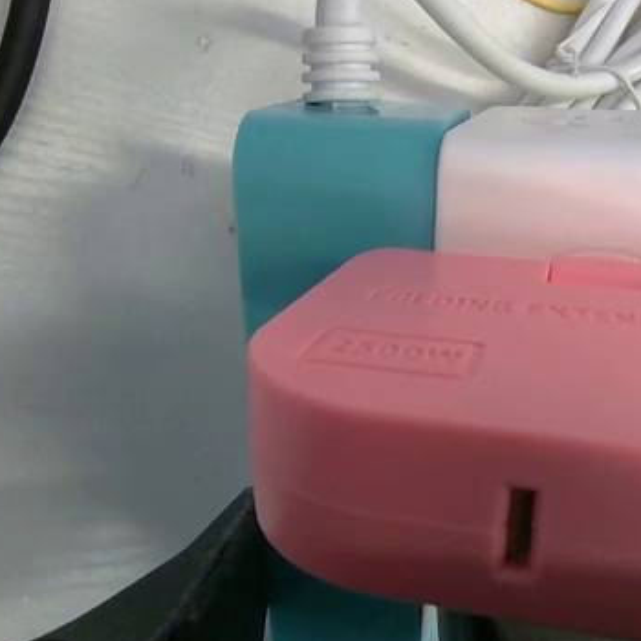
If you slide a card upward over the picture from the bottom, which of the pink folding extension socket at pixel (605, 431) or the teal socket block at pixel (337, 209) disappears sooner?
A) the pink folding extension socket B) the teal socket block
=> A
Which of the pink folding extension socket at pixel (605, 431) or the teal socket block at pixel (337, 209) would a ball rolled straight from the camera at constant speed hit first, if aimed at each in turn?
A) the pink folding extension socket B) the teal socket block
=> A
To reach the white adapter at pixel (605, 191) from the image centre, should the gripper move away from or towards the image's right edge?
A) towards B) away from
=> A
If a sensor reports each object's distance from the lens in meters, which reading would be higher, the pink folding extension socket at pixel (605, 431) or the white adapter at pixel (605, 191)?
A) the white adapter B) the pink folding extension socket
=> A
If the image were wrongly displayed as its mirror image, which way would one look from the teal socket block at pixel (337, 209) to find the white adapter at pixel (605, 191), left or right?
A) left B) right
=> A
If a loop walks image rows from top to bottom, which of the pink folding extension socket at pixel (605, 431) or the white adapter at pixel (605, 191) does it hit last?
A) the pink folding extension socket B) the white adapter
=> A
